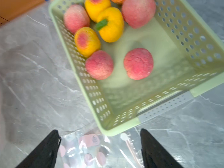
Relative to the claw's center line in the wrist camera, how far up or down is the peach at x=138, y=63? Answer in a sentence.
To bring the jaws onto the peach at x=138, y=63 vertically in the wrist view, the gripper should travel 1.7 centimeters up.

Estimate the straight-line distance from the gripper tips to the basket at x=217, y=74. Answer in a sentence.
Right now, the basket at x=217, y=74 is 17.1 centimeters from the gripper tips.

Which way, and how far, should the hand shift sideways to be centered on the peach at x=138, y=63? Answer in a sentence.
The horizontal offset in the image from the tool tip to the peach at x=138, y=63 is 7.0 centimeters right.

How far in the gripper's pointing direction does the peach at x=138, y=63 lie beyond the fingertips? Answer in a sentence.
The peach at x=138, y=63 lies ahead of the gripper tips, along the gripper axis, by 12.2 centimeters.

